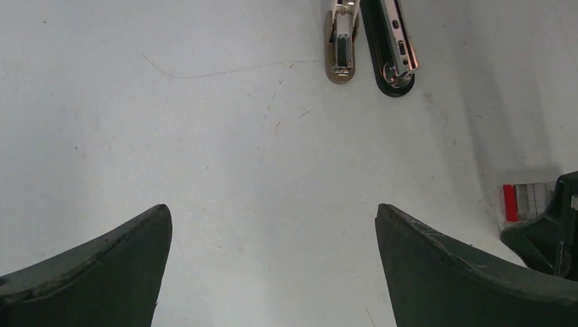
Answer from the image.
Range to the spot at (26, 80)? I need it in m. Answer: About 0.321 m.
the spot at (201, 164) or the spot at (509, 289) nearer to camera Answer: The spot at (509, 289).
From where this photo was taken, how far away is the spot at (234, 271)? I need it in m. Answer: About 0.327 m.
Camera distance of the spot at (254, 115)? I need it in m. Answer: About 0.343 m.
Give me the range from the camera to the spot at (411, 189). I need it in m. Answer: About 0.354 m.
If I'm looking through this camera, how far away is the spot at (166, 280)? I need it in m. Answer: About 0.319 m.
